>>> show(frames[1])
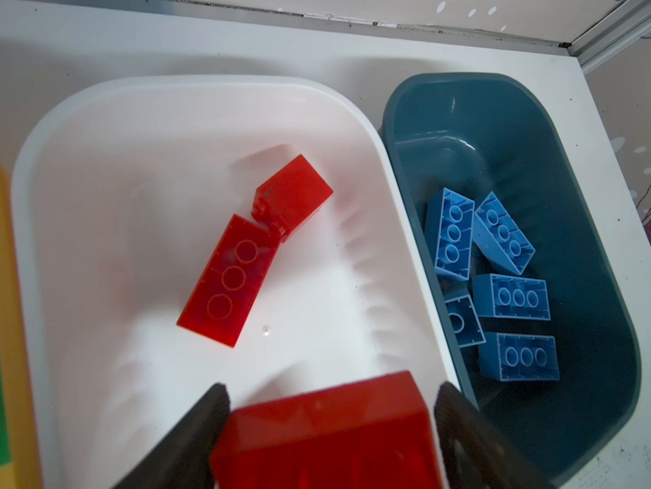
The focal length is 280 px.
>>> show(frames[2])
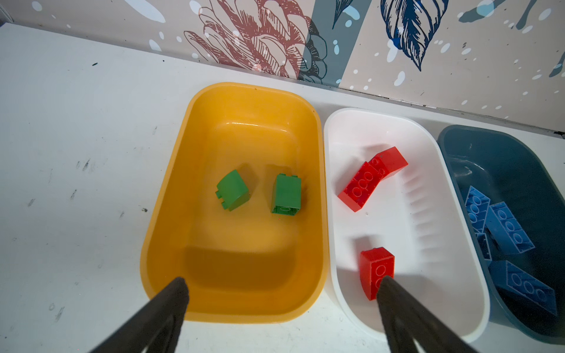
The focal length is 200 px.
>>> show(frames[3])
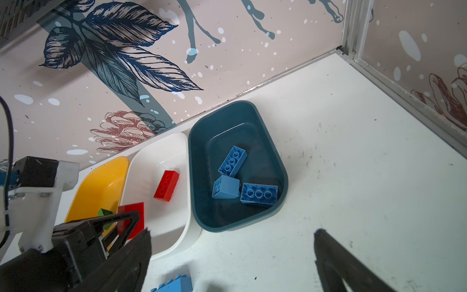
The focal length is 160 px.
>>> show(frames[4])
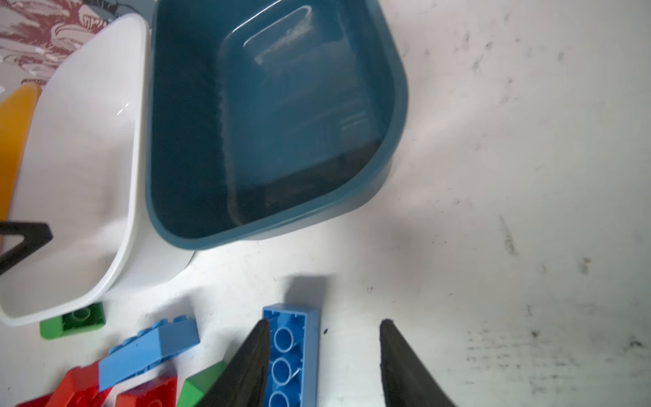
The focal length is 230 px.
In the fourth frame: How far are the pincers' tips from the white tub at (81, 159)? About 0.311 m.
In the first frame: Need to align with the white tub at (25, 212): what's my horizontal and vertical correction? Approximately 0.109 m left and 0.051 m up.
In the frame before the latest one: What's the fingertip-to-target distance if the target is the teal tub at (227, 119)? The teal tub at (227, 119) is 0.324 m away.
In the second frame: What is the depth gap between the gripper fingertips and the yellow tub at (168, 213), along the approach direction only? Looks like 0.097 m.
